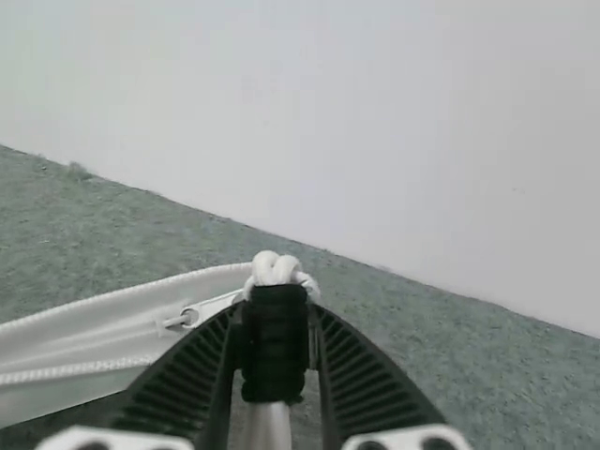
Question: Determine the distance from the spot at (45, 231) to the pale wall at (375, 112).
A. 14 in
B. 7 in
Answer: A

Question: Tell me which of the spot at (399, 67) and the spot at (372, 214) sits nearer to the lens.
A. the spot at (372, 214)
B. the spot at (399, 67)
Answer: B

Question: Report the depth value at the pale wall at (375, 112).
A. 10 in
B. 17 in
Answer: B

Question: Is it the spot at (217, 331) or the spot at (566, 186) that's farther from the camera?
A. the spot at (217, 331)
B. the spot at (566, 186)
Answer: B

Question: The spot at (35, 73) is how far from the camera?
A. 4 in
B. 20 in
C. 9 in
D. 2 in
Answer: B

